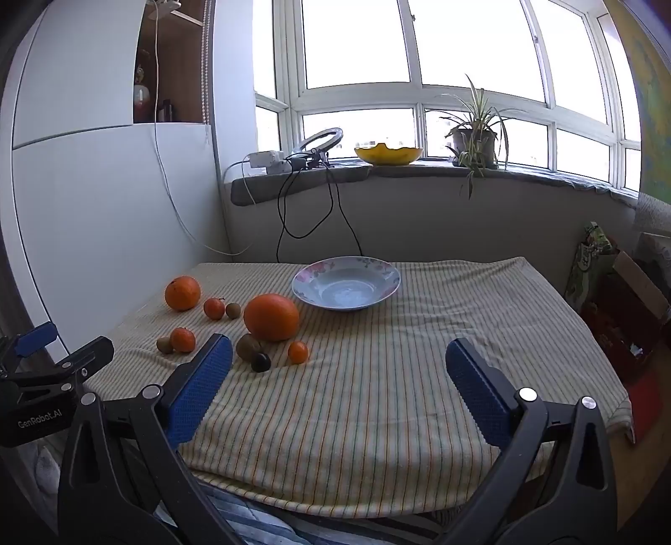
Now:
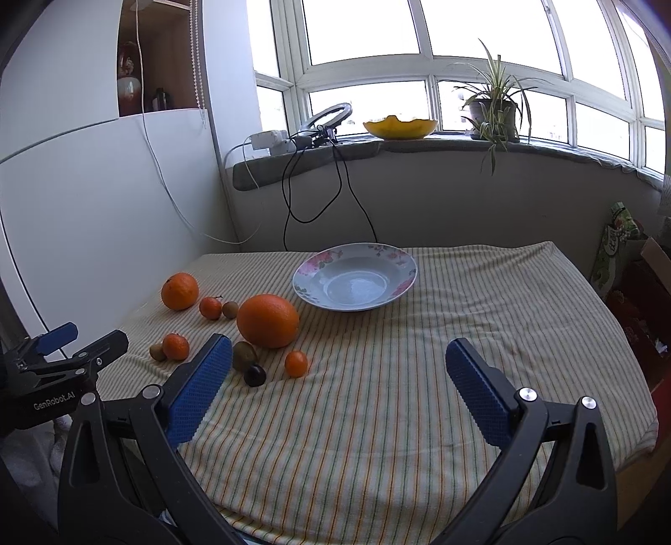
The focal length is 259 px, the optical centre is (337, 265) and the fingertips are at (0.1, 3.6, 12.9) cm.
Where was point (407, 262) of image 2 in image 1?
[392, 272]
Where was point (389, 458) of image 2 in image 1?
[383, 426]
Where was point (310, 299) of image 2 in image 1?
[308, 300]
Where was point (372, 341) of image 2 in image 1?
[362, 335]
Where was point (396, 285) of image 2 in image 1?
[383, 291]
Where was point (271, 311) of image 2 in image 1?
[276, 307]
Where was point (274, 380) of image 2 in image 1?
[279, 367]
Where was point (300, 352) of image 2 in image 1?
[301, 342]
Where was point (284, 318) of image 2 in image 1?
[288, 313]
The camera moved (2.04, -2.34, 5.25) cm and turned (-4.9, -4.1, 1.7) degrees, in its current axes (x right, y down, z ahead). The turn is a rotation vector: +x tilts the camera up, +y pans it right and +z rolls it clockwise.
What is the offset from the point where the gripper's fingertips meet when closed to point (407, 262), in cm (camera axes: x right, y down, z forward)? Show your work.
In image 1: (392, 272)
Lens distortion: small
With the camera's turn undone = (392, 272) rotated by (4.9, 4.1, -1.7) degrees = (412, 248)
Shift in y = 248 − 262 = -14 px
Pixels from centre = 248 − 265 = -17 px
Depth = (focal length × move down − pixels from centre × move ahead) ÷ shift = (259 × (-2.34) − (-17) × 5.25) ÷ (-14) = (-606.06 − (-89.25)) ÷ (-14) = -516.81 ÷ (-14) = 36.9 cm
Right of the camera ≈ 10.3 cm
Down from the camera ≈ -0.4 cm
From the fingertips = (right, down, depth) − fingertips = (10.3, -0.4, 36.9) − (0.1, 3.6, 12.9) = (10.2, -4.0, 24.0) cm
Would closing now pinch that exact spot? no
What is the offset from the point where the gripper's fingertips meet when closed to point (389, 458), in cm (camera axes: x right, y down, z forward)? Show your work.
In image 1: (383, 426)
Lens distortion: too large to triangulate
Estimated depth ≈ 15.9 cm
Right of the camera ≈ 4.2 cm
Down from the camera ≈ 15.3 cm
From the fingertips = (right, down, depth) − fingertips = (4.2, 15.3, 15.9) − (0.1, 3.6, 12.9) = (4.1, 11.7, 3.0) cm
Would closing now pinch that exact spot? no
